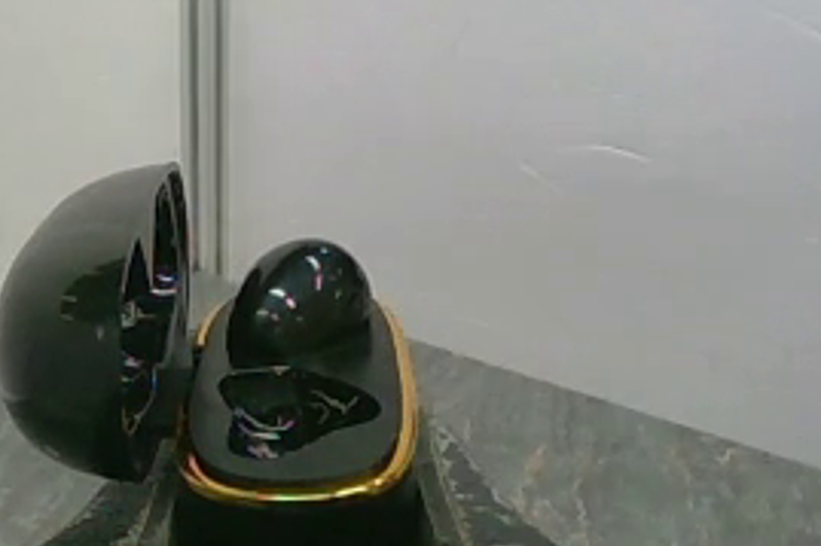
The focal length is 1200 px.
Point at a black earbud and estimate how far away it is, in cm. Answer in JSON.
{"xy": [309, 294], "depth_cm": 12.9}
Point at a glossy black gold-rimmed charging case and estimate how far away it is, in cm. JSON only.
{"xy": [288, 413], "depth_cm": 12.0}
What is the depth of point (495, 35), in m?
0.850
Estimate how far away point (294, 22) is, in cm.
94.6
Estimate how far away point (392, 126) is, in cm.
92.3
